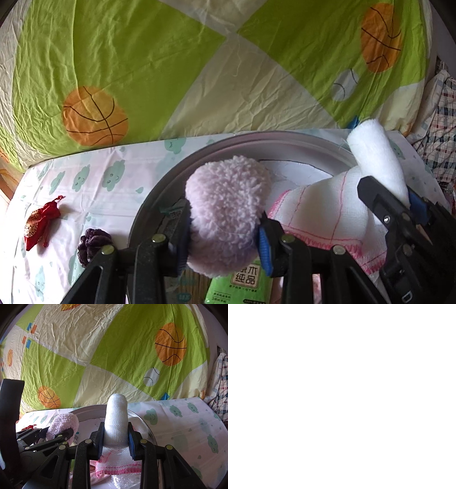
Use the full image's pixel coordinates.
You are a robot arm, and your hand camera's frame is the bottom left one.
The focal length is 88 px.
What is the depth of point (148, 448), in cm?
6.7
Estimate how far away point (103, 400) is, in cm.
35.6
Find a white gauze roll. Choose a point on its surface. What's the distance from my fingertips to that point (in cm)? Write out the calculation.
Where the fingertips would meet: pixel (115, 426), depth ≈ 12.9 cm
White gauze roll: pixel (116, 419), depth ≈ 10.3 cm
Ahead = object depth - fingertip depth = 10.3 - 12.9 = -2.6 cm
Right of the fingertips ≈ 0.0 cm
Down from the fingertips ≈ -1.6 cm
Total distance = √(ahead² + right² + down²) = √((-2.6)² + 0.0² + (-1.6)²) = 3.1 cm
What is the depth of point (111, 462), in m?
0.112
